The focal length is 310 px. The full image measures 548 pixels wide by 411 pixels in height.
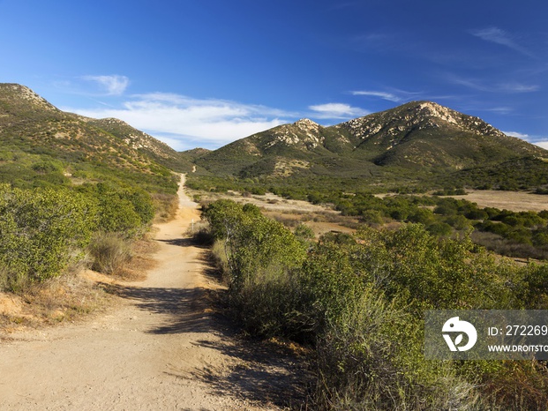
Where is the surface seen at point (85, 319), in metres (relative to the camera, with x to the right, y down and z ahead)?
(-4.41, 2.68, 7.48)

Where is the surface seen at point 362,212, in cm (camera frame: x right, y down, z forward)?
(878, 76, 3068)

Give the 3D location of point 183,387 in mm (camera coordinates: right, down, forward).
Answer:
(-1362, 2775, 4810)

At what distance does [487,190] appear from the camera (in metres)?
47.3

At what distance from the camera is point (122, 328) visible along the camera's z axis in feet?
23.9

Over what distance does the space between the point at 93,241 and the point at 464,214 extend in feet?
101

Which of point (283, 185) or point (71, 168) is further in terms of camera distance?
point (283, 185)

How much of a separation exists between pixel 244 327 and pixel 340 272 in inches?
113

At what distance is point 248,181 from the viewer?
76.3m

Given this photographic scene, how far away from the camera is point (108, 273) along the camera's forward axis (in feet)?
37.1

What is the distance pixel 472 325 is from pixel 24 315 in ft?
27.9

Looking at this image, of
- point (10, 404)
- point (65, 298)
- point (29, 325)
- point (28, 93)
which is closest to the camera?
point (10, 404)

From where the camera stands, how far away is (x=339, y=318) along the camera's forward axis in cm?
463

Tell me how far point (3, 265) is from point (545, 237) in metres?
24.2

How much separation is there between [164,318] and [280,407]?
4.58m

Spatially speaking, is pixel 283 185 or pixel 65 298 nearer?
pixel 65 298

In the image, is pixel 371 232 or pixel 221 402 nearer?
pixel 221 402

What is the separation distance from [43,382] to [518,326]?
733 centimetres

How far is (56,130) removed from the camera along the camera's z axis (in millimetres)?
54675

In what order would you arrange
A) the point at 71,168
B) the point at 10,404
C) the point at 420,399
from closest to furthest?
the point at 420,399
the point at 10,404
the point at 71,168

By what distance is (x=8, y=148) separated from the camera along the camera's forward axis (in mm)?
40628

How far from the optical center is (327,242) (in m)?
7.15

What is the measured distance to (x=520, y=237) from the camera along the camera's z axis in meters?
18.3
